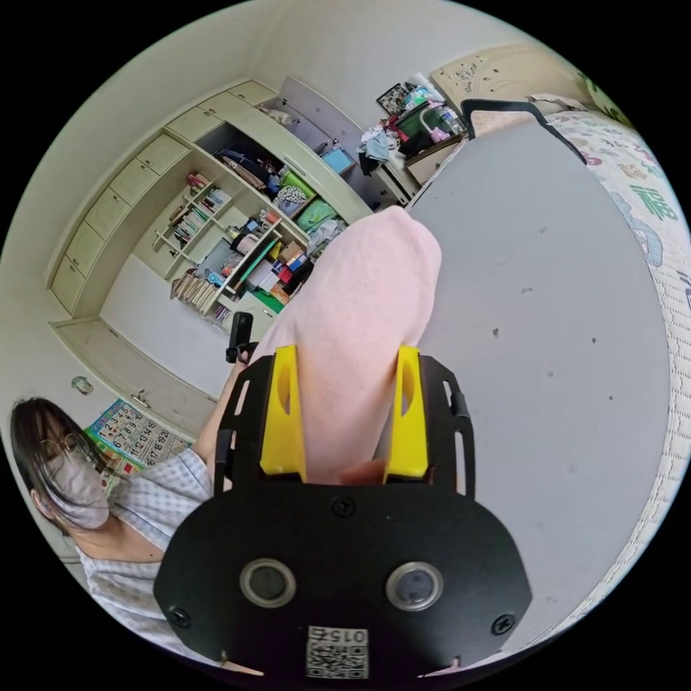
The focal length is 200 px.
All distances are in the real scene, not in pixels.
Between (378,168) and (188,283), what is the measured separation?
204.7 cm

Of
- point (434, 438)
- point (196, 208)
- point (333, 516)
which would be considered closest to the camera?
point (333, 516)

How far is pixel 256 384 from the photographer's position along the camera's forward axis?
0.087 metres

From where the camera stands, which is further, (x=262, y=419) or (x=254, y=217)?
(x=254, y=217)

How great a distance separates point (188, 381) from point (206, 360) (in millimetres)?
408

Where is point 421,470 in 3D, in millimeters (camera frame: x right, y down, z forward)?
(25, 40, 57)

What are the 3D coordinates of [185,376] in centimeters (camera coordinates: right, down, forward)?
(-212.2, 37.3, 215.1)

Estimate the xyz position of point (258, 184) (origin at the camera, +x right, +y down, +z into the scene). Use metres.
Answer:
(-0.887, -1.631, 1.515)

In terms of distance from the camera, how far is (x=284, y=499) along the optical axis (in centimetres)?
4.4

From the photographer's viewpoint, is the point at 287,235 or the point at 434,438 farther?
the point at 287,235

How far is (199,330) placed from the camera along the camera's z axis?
2.123 meters

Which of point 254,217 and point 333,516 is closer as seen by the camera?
point 333,516

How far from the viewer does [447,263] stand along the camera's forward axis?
17.7cm

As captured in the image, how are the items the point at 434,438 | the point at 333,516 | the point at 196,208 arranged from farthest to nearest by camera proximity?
1. the point at 196,208
2. the point at 434,438
3. the point at 333,516

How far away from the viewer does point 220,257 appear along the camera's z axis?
1.901 metres

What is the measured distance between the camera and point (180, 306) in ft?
6.364

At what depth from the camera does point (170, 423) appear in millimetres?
1362

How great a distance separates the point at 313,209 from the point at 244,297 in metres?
1.202

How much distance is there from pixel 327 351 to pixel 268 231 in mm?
2129

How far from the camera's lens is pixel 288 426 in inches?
2.80

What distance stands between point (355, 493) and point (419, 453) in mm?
28

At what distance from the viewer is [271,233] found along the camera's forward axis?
5.967ft

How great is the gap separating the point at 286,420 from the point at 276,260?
242.3cm
